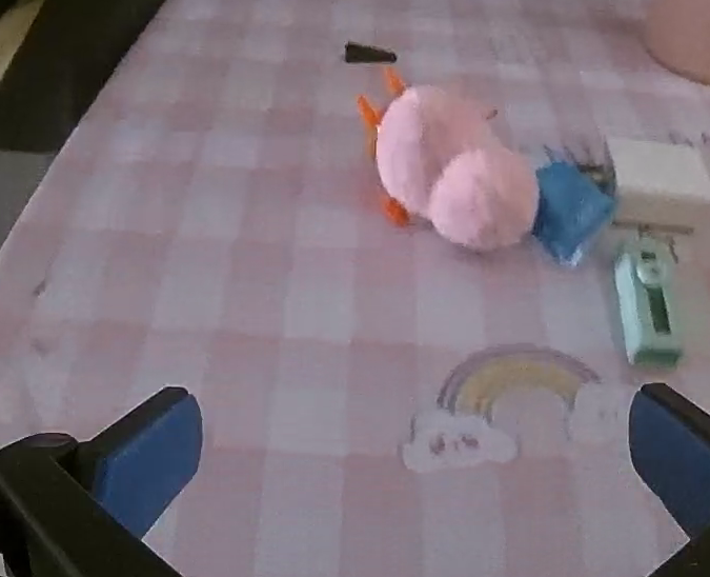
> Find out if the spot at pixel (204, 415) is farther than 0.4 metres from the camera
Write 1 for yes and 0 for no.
0
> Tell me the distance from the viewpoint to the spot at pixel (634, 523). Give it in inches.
9.8 inches or so.
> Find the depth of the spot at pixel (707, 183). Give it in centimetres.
The depth is 34.8 centimetres.
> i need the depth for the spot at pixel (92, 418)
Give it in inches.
Roughly 10.7 inches.
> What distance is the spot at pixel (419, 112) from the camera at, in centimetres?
Looks like 31.9 centimetres.
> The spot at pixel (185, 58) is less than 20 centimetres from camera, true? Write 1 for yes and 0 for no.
0
